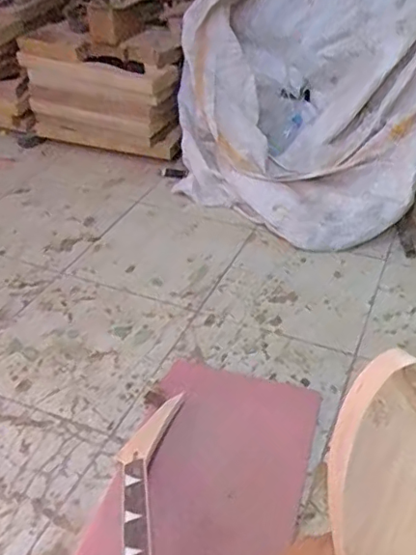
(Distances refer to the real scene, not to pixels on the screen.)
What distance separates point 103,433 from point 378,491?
0.886 metres

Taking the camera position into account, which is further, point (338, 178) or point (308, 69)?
point (308, 69)

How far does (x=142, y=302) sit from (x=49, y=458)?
1.475 feet

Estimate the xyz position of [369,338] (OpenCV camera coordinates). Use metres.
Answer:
(0.382, 0.144, 1.268)

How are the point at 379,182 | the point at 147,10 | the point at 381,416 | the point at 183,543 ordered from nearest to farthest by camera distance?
the point at 381,416
the point at 183,543
the point at 379,182
the point at 147,10

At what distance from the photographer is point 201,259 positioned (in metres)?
1.527

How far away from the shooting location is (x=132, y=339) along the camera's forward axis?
4.225ft

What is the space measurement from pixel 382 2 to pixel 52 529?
1.540 meters

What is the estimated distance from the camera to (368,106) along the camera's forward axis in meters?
1.586

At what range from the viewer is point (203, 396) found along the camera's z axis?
112.3 cm

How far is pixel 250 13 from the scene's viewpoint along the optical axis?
65.40 inches

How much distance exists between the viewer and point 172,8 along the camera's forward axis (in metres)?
1.921

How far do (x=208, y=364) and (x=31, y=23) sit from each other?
4.775 ft

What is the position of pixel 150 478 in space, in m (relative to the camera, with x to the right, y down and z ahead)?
(-0.099, 0.346, 0.947)

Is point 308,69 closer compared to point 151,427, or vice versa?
point 151,427

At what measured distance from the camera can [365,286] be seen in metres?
1.411

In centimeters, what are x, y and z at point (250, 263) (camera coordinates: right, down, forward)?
(11.8, -3.6, 150.3)

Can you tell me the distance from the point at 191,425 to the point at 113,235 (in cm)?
71.5

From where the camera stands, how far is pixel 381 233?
1519 mm

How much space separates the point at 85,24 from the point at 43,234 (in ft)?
2.173

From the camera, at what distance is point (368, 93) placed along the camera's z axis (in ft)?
5.209

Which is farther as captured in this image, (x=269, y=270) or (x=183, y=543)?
(x=269, y=270)

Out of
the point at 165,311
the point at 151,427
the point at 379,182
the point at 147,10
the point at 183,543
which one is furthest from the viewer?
the point at 147,10
